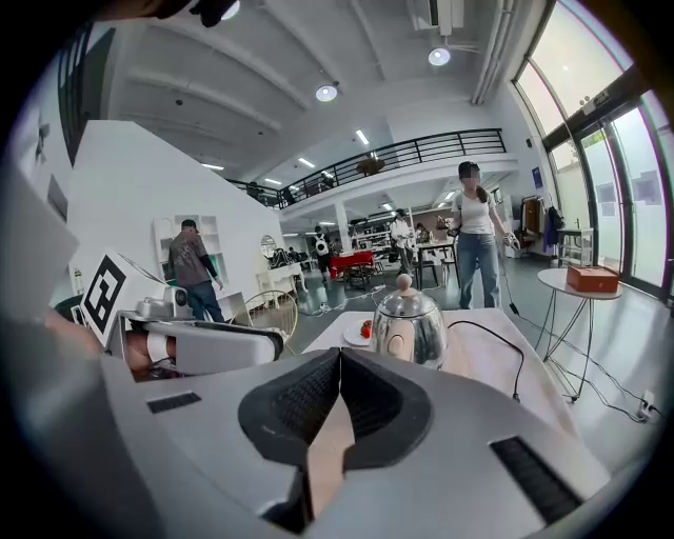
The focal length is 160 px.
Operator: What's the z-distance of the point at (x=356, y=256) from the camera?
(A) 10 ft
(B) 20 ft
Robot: (A) 10 ft
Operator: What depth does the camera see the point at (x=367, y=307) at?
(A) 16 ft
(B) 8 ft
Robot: (B) 8 ft
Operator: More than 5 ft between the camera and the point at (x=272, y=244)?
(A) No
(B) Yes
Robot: (B) Yes
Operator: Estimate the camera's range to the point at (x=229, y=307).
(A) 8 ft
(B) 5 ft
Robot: (A) 8 ft
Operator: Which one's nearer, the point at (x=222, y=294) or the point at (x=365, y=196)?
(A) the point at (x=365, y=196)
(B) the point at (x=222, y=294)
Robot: (B) the point at (x=222, y=294)
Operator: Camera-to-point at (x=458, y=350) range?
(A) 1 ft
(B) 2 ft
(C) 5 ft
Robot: (A) 1 ft
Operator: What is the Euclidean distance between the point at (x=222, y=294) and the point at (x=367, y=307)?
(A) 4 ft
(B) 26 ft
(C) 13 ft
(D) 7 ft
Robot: (D) 7 ft
